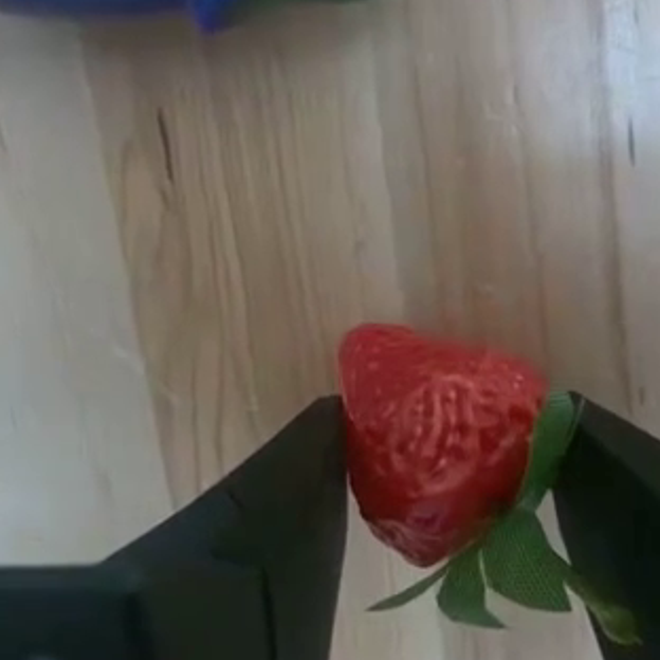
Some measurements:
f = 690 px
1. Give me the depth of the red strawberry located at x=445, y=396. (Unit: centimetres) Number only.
8.4
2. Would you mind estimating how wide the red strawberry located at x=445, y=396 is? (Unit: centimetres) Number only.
2.3
